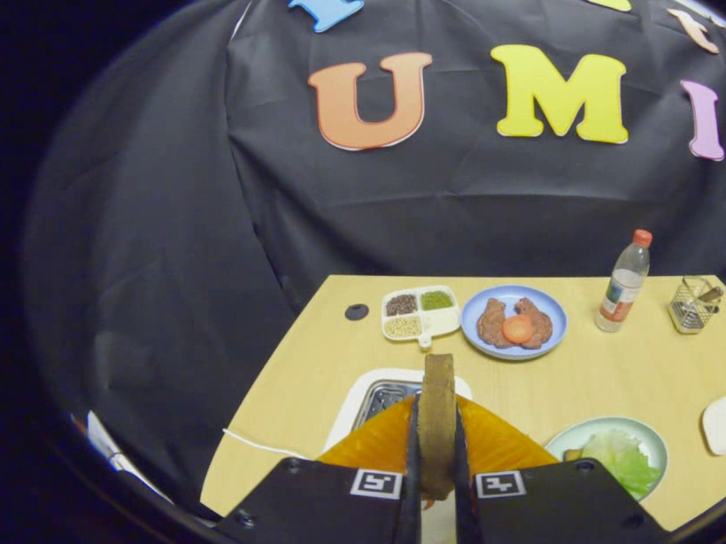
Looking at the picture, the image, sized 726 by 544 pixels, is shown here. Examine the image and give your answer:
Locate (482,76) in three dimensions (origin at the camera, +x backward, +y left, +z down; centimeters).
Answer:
(-48.0, -23.5, -54.6)

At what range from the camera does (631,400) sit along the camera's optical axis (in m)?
0.249

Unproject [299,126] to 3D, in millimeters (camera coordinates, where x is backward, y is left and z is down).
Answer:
(-653, 199, -434)

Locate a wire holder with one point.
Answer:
(695, 302)

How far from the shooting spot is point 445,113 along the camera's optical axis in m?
0.568

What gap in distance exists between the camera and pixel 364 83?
567mm

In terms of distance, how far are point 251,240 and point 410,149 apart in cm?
52.7

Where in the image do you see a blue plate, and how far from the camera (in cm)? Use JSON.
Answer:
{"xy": [514, 323], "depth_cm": 46.2}

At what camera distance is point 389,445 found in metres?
0.089

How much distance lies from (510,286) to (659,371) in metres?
0.391

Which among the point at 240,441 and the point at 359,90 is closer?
the point at 240,441

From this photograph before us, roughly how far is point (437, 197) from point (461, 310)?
0.350 m

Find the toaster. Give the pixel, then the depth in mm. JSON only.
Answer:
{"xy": [386, 393], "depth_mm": 262}

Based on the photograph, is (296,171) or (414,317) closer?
(414,317)

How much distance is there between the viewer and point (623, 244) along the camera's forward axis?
1.817 feet

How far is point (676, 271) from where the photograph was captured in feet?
1.632

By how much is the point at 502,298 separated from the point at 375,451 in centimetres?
54.9

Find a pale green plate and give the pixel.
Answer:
[647, 445]

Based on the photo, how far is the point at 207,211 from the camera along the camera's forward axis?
66.4 centimetres

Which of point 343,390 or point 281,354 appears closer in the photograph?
point 343,390

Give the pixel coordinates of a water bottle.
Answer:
(625, 280)

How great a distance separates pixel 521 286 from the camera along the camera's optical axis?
541 mm
